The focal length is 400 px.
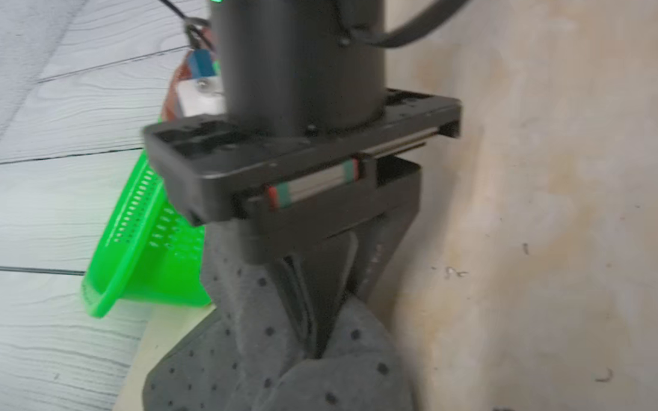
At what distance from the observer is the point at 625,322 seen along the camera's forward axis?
125mm

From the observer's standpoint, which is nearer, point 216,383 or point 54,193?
point 216,383

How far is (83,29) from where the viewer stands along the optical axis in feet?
1.910

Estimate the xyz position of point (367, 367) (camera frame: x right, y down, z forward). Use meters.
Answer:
(0.014, 0.054, 0.149)

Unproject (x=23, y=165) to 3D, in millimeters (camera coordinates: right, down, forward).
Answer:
(-396, -49, 516)

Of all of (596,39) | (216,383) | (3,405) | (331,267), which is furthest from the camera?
(3,405)

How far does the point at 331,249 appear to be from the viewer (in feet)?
0.449

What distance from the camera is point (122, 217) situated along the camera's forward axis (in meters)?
0.481

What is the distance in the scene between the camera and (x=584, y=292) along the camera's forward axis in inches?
5.40

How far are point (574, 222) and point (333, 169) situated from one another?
0.309 ft

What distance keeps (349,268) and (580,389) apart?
7.9 cm

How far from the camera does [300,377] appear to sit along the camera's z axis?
5.55 inches

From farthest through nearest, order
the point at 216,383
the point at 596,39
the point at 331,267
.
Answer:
1. the point at 216,383
2. the point at 596,39
3. the point at 331,267

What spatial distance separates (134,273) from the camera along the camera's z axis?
32.9cm

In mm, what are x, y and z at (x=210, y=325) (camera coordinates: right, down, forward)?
(-79, 75, 275)

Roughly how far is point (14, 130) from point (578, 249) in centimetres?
63.4

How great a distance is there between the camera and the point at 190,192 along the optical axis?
4.22 inches

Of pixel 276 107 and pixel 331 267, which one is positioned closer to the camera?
pixel 276 107

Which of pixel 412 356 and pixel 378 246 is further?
pixel 412 356

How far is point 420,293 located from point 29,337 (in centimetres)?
50.8

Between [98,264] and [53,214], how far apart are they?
0.407ft

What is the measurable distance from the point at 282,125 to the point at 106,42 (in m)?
0.609

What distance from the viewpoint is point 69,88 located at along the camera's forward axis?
560mm
